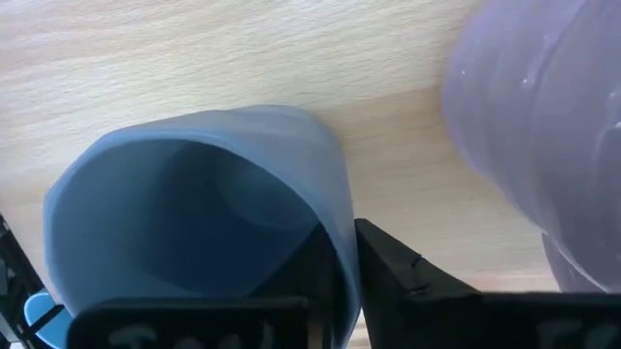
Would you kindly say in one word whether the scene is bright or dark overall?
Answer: Bright
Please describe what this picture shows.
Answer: A black gripper is at the rim of a grey-blue cup on a pale wood-grain surface, with purple cup-like objects on the right.
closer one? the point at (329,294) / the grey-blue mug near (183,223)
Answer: point at (329,294)
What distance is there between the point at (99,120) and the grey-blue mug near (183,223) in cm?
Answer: 10.2
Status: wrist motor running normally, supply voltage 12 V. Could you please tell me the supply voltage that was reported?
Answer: 12 V
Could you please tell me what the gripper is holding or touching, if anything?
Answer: The rim of a grey-blue cup
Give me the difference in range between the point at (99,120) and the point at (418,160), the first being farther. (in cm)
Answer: 2.5
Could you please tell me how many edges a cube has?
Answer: Twelve edges
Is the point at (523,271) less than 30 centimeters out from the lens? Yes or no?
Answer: yes
